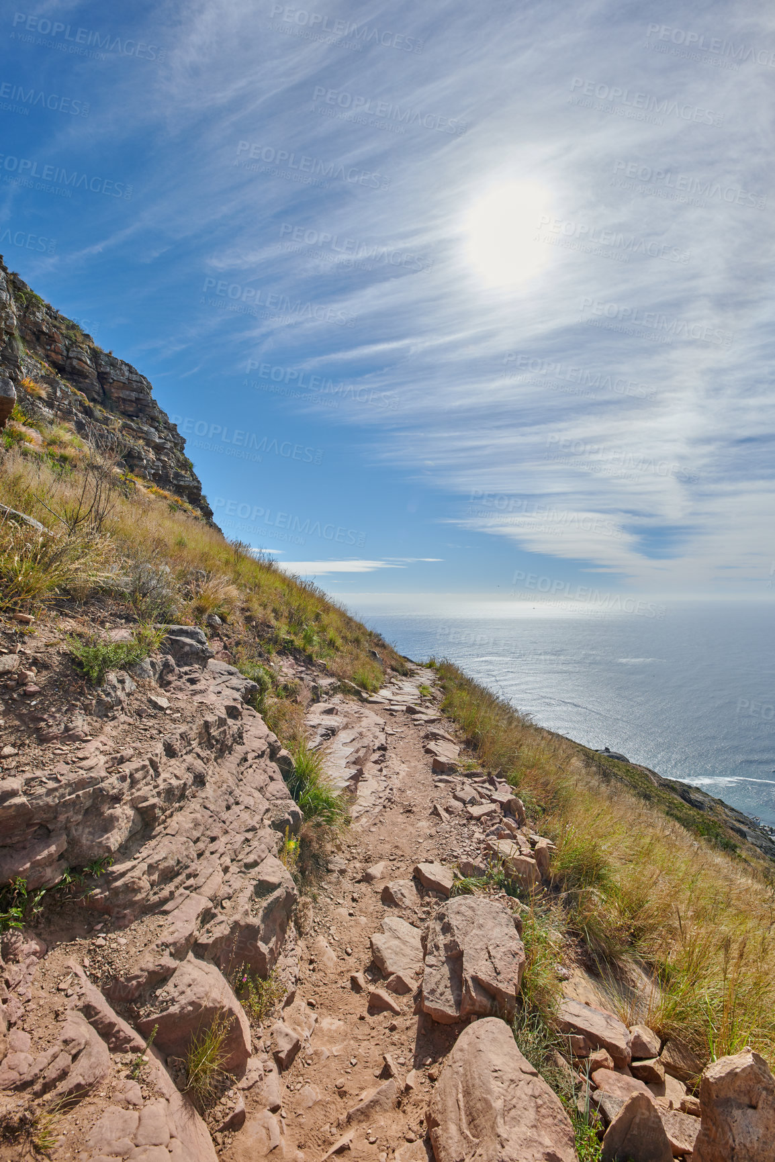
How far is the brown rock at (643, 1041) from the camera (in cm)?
321.9
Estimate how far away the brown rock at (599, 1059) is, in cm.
303.7
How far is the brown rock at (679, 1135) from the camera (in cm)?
255.5
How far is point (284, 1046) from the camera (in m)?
3.299
